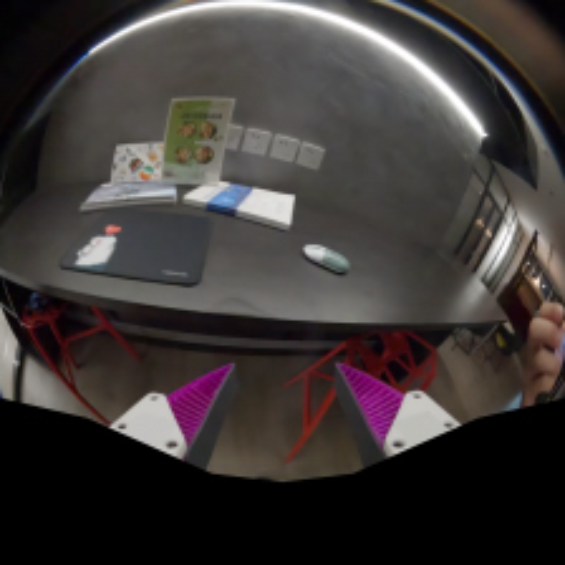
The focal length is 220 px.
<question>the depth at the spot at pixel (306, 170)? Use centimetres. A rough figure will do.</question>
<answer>75</answer>
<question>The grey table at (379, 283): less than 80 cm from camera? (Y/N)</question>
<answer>Y.</answer>
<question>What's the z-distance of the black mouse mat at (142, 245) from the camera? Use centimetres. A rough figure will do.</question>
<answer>34</answer>
